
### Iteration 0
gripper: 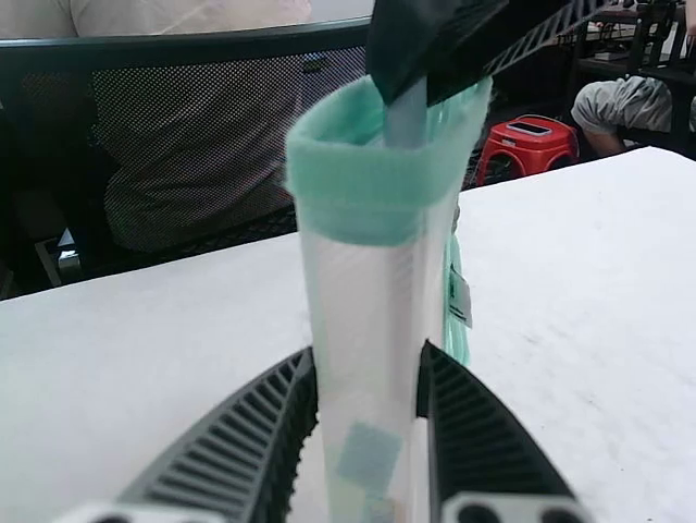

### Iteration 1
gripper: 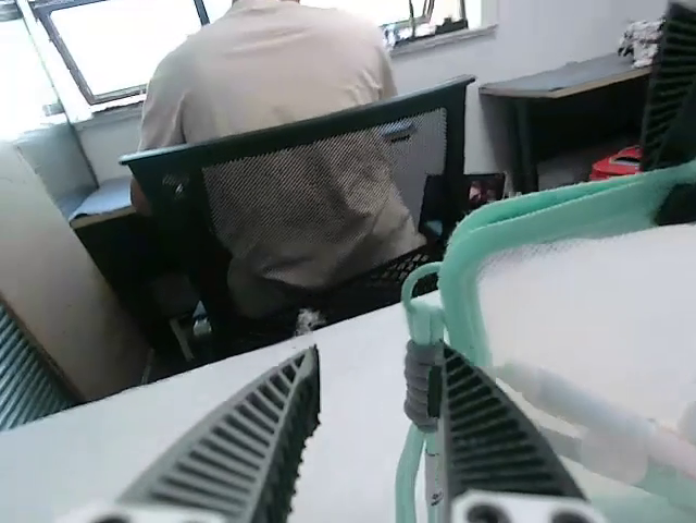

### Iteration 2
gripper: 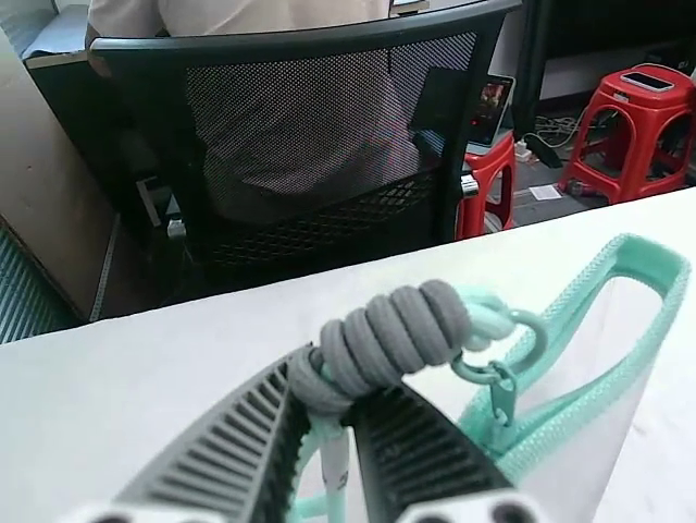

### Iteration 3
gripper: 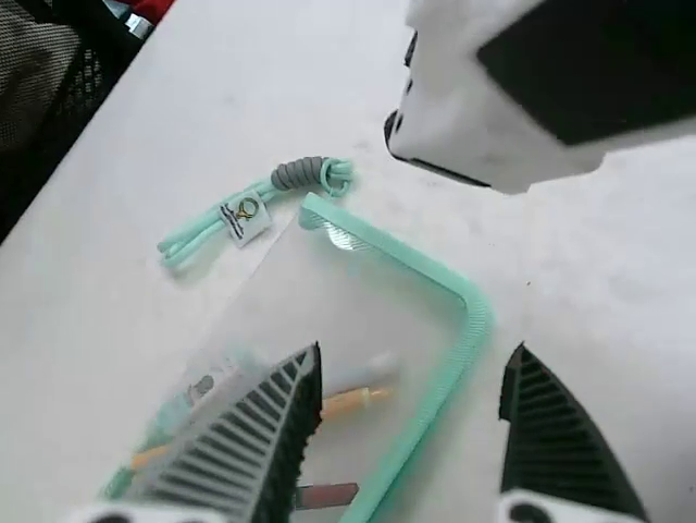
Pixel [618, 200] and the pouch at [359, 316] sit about 15 centimetres from each other.
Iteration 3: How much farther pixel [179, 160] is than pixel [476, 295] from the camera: 13 centimetres.
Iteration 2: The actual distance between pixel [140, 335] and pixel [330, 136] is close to 40 centimetres.
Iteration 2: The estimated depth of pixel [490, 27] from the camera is 67 centimetres.
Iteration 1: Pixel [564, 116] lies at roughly 245 centimetres from the camera.
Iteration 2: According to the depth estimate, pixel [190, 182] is 73 centimetres from the camera.
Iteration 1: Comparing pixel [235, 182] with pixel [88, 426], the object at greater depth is pixel [235, 182].
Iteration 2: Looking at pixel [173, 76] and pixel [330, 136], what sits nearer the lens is pixel [173, 76].
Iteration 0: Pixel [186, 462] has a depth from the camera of 9 centimetres.
